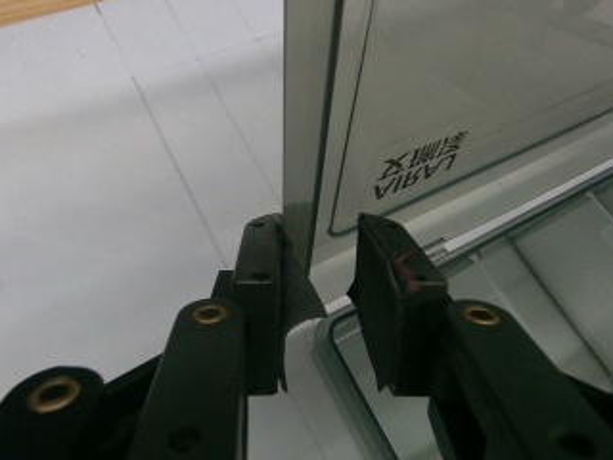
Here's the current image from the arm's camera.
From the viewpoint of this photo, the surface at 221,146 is 6.8 inches away.
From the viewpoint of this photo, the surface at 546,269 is 6.4 inches away.
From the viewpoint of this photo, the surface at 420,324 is 3.0 inches away.
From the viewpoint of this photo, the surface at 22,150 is 6.2 inches away.
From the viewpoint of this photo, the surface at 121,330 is 5.4 inches away.
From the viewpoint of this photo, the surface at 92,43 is 7.2 inches away.
